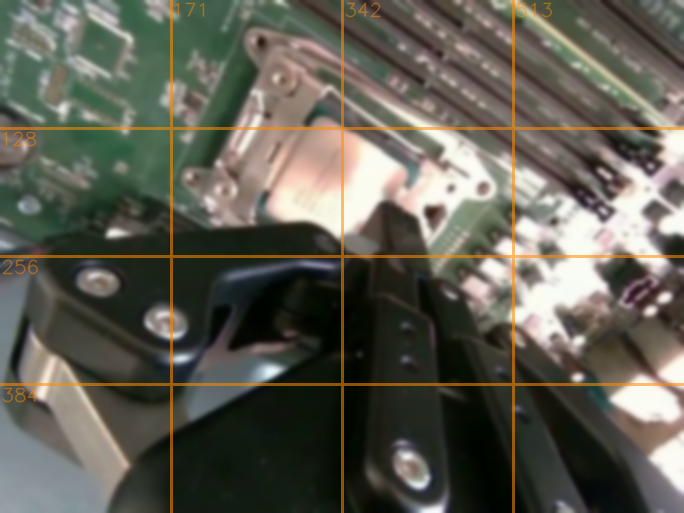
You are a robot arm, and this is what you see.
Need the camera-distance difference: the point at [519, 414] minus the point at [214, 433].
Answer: 0.022 meters
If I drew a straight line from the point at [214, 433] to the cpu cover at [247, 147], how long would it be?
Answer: 0.124 meters
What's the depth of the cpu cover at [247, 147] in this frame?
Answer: 0.170 meters
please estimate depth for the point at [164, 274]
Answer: 0.082 meters
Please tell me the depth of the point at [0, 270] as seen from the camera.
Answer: 0.185 meters
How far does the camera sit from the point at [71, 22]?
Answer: 0.159 meters
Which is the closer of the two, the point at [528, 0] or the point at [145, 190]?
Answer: the point at [528, 0]
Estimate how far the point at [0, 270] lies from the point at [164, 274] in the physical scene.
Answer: 0.144 meters
